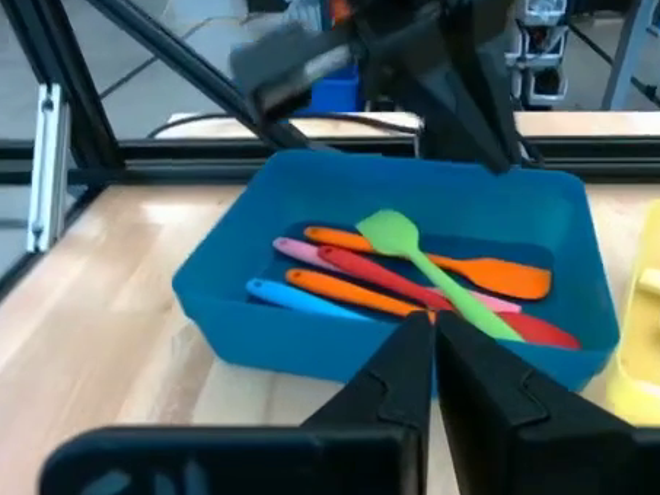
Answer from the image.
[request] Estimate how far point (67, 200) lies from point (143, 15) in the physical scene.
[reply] ~20.0cm.
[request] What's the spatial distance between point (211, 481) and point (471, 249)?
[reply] ~37.4cm.
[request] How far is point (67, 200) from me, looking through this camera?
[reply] ~50.0cm.
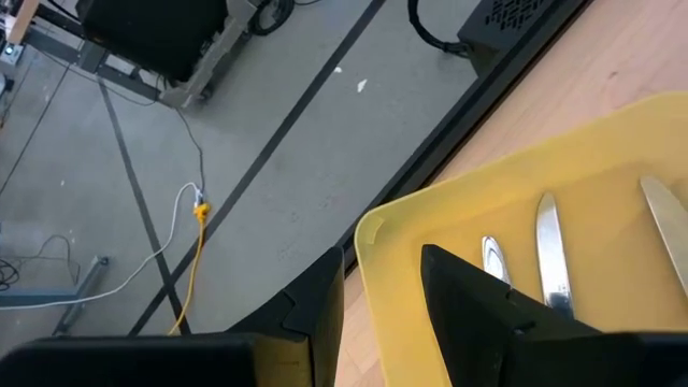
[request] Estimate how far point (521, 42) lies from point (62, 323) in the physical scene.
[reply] ~319.4cm.
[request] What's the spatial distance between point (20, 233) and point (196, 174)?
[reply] ~278.0cm.
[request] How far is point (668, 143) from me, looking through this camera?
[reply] ~19.1cm.
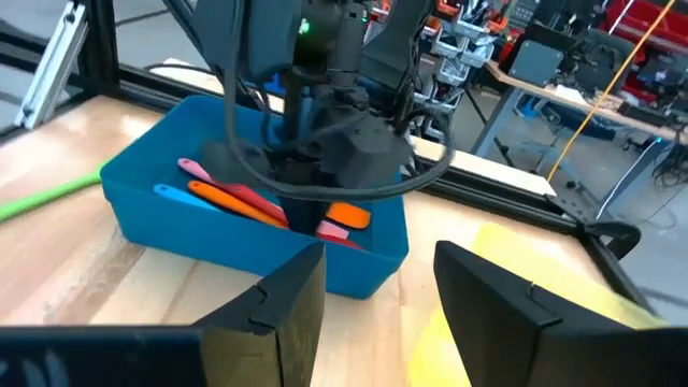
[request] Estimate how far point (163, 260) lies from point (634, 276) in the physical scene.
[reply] ~275.8cm.
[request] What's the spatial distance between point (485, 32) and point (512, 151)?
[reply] ~163.3cm.
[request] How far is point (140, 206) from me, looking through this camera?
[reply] ~26.4cm.
